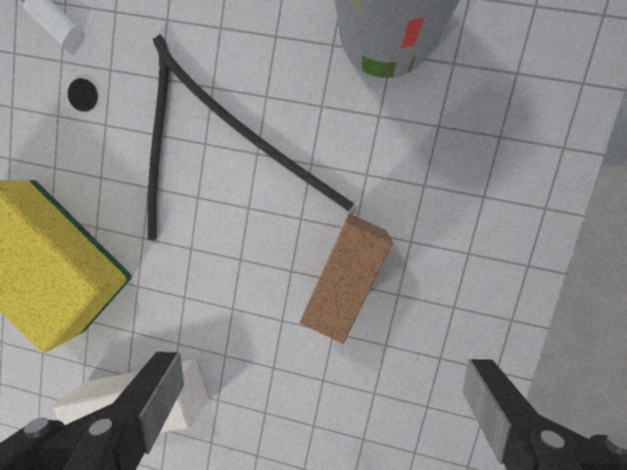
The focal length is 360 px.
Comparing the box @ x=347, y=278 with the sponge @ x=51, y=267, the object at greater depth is the sponge.
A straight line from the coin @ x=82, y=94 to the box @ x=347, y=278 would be 24.4 centimeters long.
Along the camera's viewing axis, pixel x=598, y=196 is 100.9 centimeters out.
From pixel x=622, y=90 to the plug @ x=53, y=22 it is 39.0 centimeters.
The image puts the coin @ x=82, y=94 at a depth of 27.4 centimeters.
